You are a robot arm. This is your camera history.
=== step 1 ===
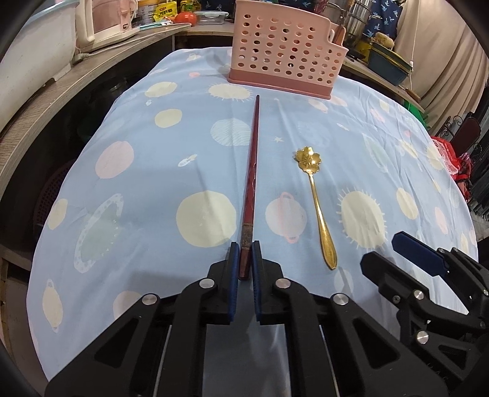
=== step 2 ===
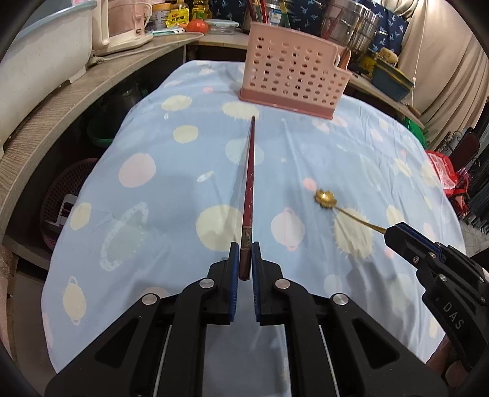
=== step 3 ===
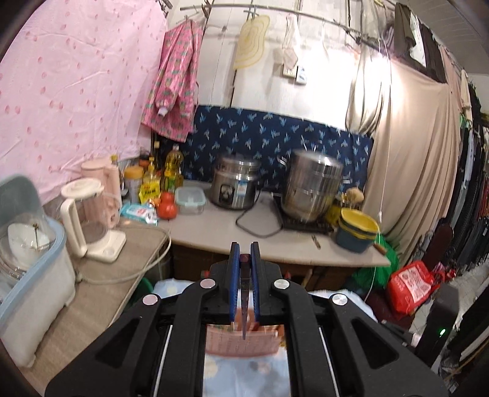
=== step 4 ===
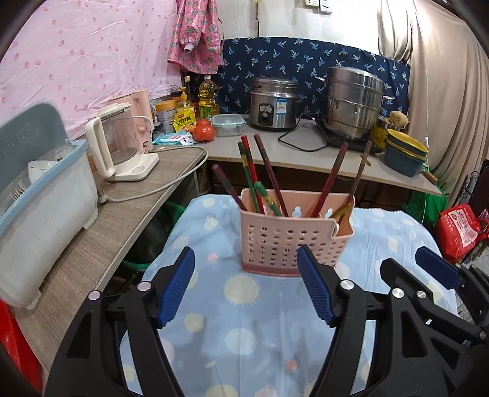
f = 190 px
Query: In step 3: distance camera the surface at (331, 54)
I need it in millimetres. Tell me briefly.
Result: 923 mm.
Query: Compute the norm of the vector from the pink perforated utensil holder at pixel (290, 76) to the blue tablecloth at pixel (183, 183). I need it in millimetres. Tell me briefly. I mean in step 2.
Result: Roughly 242 mm.
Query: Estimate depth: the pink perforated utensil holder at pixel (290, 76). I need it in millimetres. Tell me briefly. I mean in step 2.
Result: Around 257 mm.
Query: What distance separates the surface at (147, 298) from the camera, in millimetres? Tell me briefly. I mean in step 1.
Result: Depth: 65 mm.
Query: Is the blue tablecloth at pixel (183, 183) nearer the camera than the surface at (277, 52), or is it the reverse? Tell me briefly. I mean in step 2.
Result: Looks like the blue tablecloth at pixel (183, 183).
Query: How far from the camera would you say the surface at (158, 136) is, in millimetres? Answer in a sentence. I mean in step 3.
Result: Its depth is about 1031 mm.
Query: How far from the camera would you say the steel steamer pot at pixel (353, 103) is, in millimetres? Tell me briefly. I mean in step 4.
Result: About 593 mm.
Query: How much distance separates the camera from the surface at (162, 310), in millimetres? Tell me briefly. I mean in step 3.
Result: Around 65 mm.
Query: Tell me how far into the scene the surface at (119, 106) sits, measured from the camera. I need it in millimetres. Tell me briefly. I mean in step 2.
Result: 408 mm or so.
